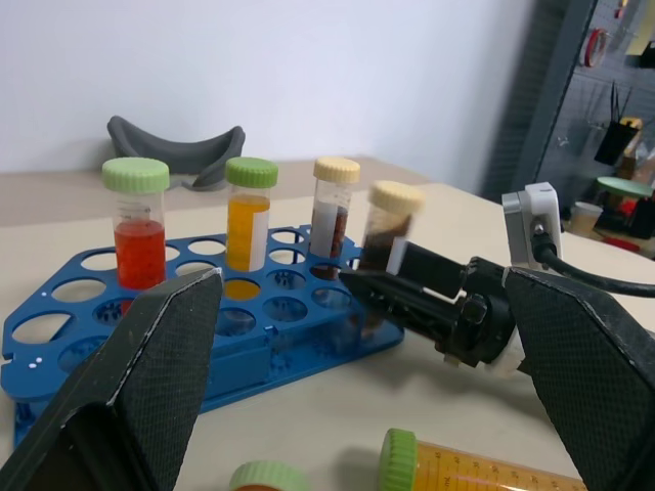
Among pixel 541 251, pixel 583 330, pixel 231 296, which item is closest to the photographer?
pixel 583 330

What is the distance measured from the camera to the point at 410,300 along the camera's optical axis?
0.252 m

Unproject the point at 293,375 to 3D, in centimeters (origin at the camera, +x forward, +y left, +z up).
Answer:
(25.2, 2.1, -8.0)

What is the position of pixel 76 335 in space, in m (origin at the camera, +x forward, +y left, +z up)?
(0.207, 0.130, -0.045)

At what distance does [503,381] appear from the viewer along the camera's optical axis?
278 mm

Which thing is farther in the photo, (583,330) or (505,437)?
(505,437)

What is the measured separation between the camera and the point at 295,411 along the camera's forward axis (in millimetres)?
231

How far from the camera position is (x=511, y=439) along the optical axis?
0.761 ft

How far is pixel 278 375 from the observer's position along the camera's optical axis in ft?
0.820

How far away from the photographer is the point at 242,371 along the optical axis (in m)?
0.234

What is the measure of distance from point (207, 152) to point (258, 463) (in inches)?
20.82

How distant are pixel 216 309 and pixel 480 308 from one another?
7.03 inches

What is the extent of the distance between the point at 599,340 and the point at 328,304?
212 mm

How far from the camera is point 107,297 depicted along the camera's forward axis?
0.786 ft

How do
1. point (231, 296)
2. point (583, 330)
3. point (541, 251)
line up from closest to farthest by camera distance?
point (583, 330)
point (541, 251)
point (231, 296)

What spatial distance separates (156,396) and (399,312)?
210 mm

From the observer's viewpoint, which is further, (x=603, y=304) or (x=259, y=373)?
(x=259, y=373)

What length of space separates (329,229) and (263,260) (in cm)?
5.4

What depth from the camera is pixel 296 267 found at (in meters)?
0.299

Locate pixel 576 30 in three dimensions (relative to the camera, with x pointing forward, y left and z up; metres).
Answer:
(1.086, -0.676, 0.591)

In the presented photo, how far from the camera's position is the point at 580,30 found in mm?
1079

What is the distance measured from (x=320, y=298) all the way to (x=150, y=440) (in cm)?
21.5

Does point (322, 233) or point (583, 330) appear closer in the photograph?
point (583, 330)
